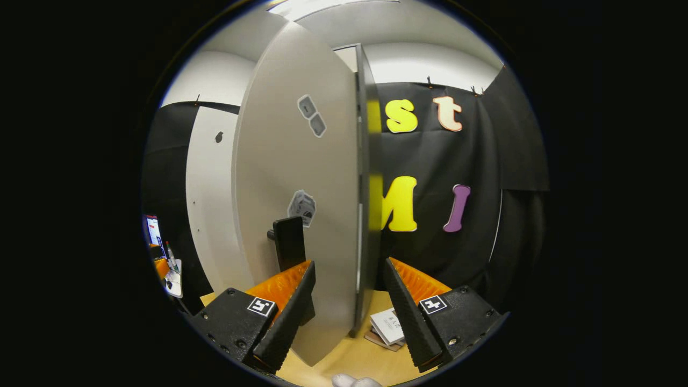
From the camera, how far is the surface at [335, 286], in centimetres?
27.3

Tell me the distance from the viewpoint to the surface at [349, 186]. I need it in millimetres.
280

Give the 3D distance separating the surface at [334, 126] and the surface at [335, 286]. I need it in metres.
0.317

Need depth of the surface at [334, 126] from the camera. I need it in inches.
8.9

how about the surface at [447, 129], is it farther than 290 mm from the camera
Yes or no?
yes

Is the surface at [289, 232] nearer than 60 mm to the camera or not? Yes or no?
no

